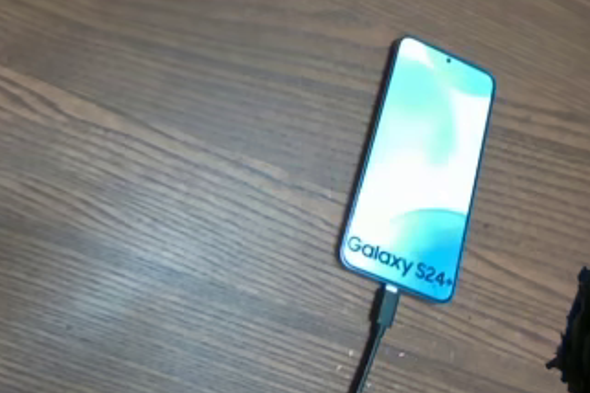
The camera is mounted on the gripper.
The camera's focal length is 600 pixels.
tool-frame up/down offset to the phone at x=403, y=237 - Down: 5.8 in.
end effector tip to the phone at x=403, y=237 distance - 10.9 in.
